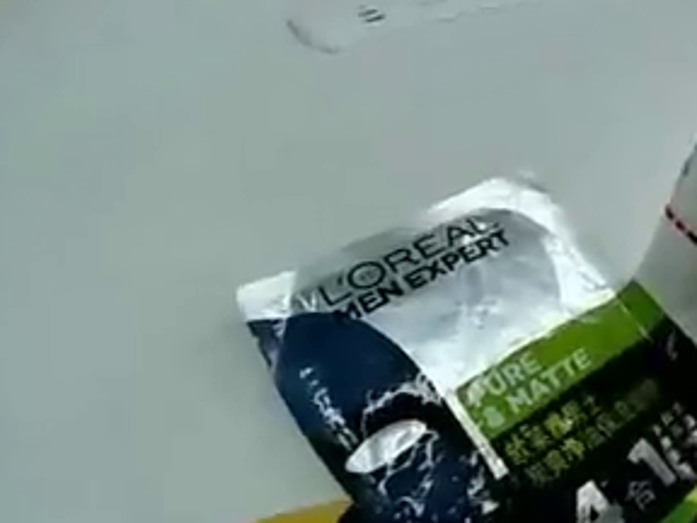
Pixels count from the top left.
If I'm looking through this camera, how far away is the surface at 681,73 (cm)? 23.1cm.
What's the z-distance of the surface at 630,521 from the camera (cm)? 9.9cm.
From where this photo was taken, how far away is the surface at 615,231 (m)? 0.166m.
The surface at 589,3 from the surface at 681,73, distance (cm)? 9.3cm.
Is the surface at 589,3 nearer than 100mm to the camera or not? No.
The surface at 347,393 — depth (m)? 0.133m.
